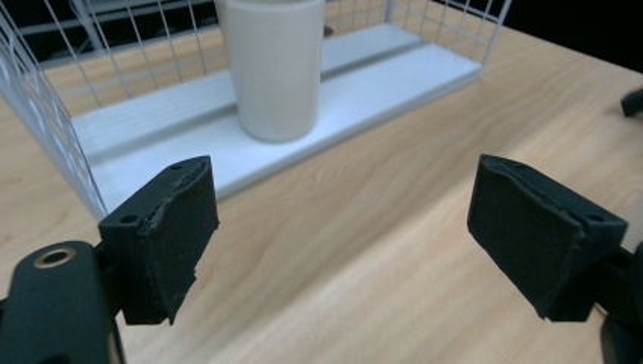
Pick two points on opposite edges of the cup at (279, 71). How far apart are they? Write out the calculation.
Actual size ≈ 6.5 cm
Edges: (229, 71), (319, 71)
Size in the image = 319 − 229 = 90 px
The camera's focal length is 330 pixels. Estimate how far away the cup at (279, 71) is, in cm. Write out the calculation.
Depth = focal length × actual size / size in the image = 330 × 6.5 / 90 = 23.8 cm
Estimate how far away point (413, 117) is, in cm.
32.7
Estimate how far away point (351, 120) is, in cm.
30.4
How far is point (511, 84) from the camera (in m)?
0.383
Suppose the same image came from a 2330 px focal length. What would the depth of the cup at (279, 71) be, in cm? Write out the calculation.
Depth = focal length × actual size / size in the image = 2330 × 6.5 / 90 = 168.3 cm
